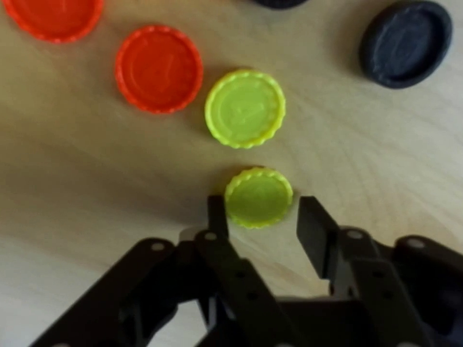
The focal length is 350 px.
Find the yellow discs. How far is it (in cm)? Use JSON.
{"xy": [259, 199], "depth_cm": 16.5}
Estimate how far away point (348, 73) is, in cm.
14.0
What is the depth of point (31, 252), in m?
0.18
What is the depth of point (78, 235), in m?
0.17
